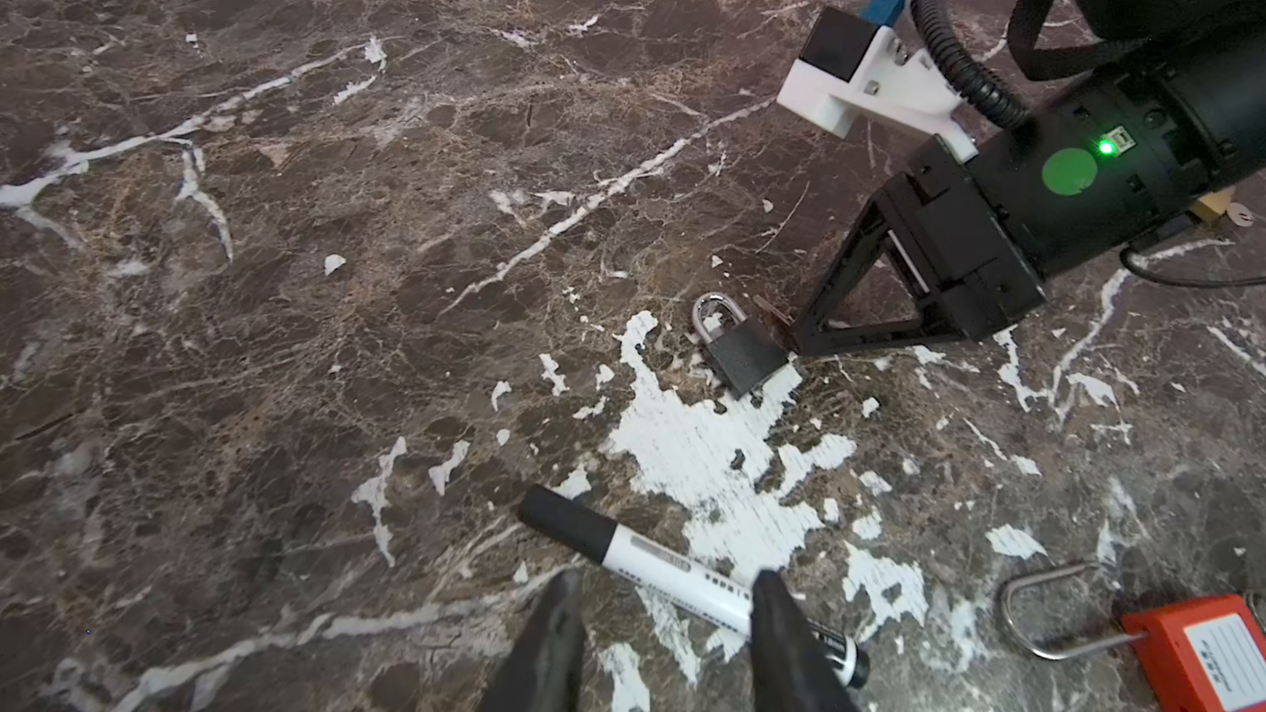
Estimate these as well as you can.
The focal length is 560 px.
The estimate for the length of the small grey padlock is 5.3 cm.
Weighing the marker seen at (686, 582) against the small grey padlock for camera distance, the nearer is the marker.
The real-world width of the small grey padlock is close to 3.0 cm.
